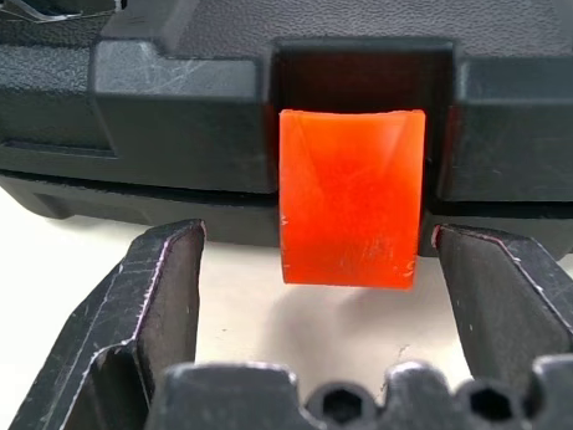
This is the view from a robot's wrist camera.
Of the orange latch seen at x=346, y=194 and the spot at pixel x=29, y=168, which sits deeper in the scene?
the spot at pixel x=29, y=168
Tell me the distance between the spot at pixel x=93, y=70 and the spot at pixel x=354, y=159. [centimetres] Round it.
approximately 6 cm
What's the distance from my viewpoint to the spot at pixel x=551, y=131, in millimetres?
approximately 91 mm
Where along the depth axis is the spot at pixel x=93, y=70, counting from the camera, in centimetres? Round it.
approximately 11 cm
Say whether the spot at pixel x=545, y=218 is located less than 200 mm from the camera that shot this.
yes
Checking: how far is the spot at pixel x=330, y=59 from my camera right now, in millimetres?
approximately 97 mm
